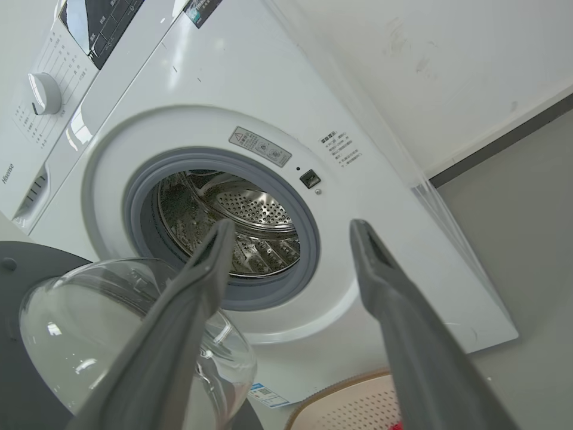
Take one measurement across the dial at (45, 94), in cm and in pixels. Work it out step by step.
Actual size ≈ 5.3 cm
Opposite edges: (43, 73), (47, 113)
Size in the image = √((47 - 43)² + (113 - 73)²) = 40 px
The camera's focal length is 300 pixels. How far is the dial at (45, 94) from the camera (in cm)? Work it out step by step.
Distance from the camera = focal length · actual size / size in the image = 300 · 5.3 / 40 = 39.8 cm
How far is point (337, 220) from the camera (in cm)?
45.2
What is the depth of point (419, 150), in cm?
94.6
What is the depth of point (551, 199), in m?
0.681
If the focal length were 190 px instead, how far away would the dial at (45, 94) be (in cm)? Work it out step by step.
Distance from the camera = focal length · actual size / size in the image = 190 · 5.3 / 40 = 25.2 cm
